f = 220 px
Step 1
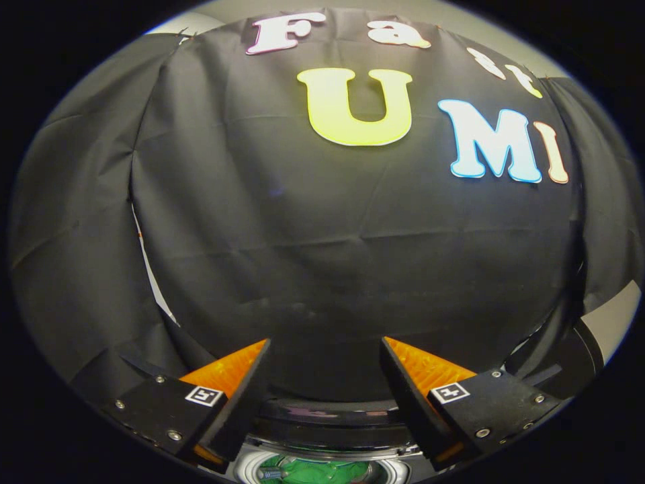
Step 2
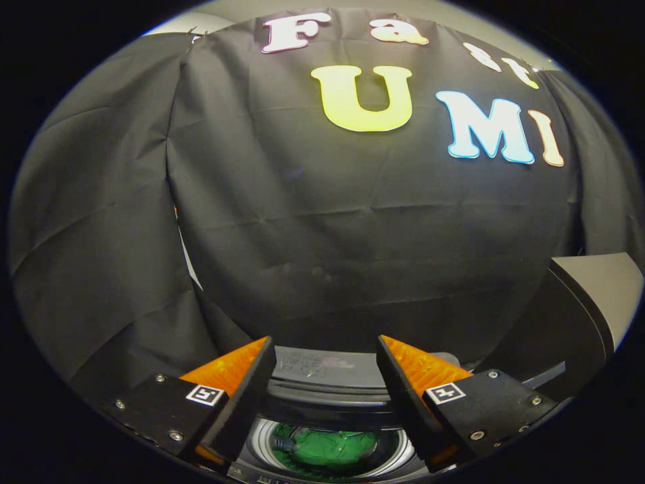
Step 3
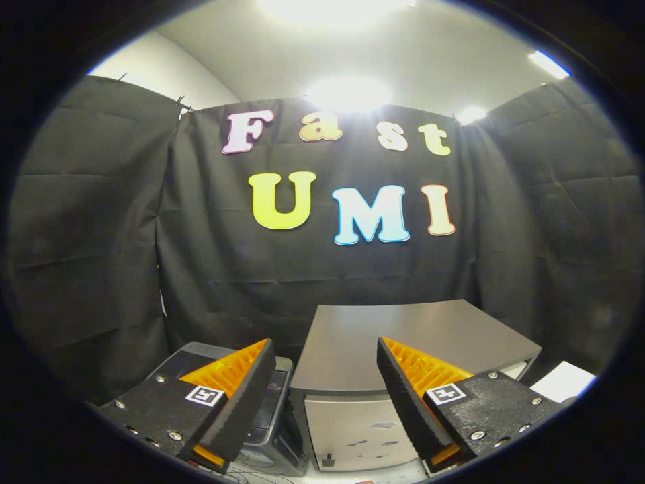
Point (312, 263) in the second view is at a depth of 679 mm.
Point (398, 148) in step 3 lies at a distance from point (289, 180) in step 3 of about 614 mm.
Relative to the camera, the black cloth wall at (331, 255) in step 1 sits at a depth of 568 mm.
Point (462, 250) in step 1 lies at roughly 556 mm from the camera.
